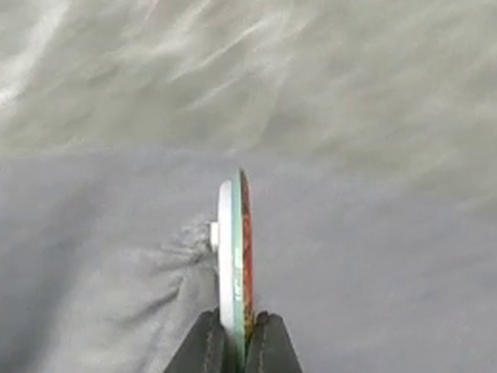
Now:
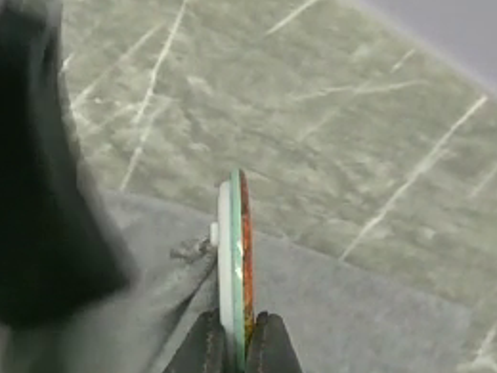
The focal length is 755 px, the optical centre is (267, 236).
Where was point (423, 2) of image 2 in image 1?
out of view
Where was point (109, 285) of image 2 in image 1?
moved
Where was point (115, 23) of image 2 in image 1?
out of view
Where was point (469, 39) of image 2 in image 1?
out of view
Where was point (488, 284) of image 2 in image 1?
out of view
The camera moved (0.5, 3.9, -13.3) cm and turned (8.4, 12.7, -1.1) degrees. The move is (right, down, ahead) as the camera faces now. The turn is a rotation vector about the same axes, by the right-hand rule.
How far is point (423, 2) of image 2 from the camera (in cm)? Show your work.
Match in image 1: out of view, so can't triangulate
Estimated depth ~ 55.0 cm
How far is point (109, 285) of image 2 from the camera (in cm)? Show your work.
Match in image 1: it moved, so can't triangulate
Estimated depth ~ 19.7 cm
